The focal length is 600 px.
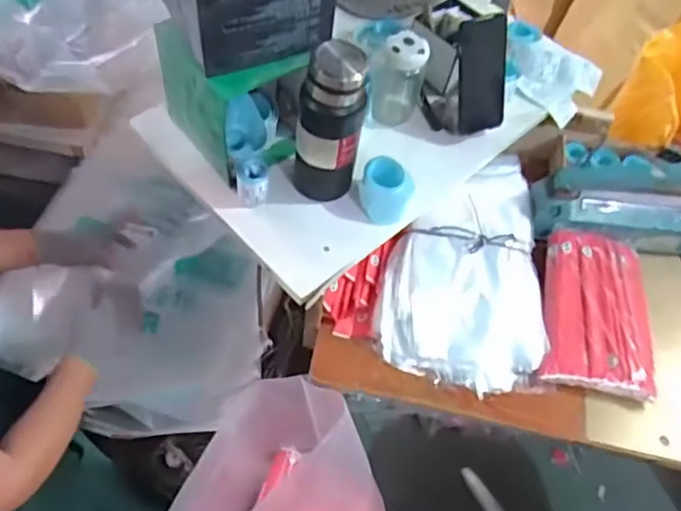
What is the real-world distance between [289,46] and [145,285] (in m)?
0.505

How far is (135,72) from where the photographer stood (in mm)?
1179

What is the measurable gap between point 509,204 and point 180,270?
0.564 metres

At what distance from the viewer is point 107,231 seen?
3.299 feet

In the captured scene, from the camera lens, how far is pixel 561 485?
4.166ft

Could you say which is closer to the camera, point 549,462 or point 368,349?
point 368,349

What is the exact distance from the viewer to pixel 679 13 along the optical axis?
1.256m

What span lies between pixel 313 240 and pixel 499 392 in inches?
13.05

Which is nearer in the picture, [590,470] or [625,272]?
[625,272]

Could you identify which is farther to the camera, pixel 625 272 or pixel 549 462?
pixel 549 462

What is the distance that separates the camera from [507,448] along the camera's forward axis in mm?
1278

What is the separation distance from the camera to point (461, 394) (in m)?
0.822

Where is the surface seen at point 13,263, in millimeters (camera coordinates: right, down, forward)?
(-546, 14, 968)

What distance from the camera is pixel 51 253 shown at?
982 mm

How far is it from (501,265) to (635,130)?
40.0 cm

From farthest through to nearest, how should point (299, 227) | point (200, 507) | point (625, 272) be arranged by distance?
point (625, 272), point (299, 227), point (200, 507)

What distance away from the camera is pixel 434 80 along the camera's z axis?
0.954 meters

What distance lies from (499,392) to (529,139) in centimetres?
44.1

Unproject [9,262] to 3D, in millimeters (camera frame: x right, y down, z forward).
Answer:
(-549, 11, 959)

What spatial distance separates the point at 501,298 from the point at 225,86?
0.482m

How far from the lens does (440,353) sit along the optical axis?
834 mm

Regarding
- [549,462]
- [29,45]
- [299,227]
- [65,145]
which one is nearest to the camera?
[299,227]

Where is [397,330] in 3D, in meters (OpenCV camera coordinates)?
(0.079, 0.105, 0.842)
